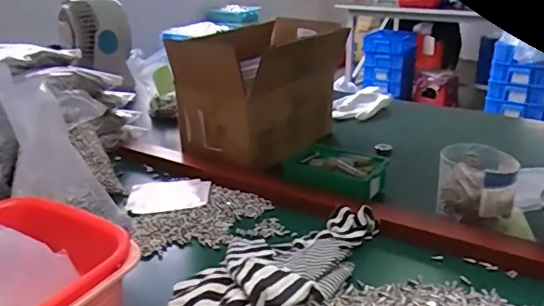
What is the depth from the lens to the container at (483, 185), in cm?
67.6
